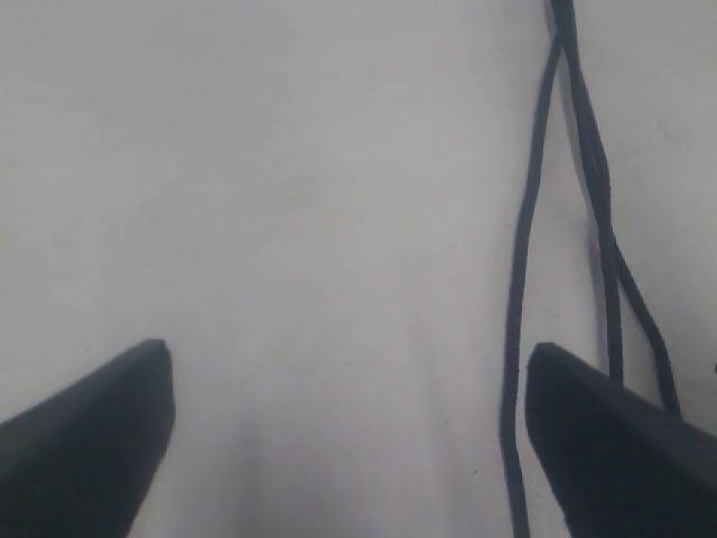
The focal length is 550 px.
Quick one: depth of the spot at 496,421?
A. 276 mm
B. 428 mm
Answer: A. 276 mm
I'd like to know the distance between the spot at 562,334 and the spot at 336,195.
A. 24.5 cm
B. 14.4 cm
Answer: B. 14.4 cm
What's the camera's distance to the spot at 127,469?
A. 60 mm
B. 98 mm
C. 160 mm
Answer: B. 98 mm
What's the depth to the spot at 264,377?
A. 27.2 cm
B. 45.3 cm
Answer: A. 27.2 cm
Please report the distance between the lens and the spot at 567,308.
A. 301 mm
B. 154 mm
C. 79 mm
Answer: A. 301 mm
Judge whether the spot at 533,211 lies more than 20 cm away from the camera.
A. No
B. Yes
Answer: B. Yes
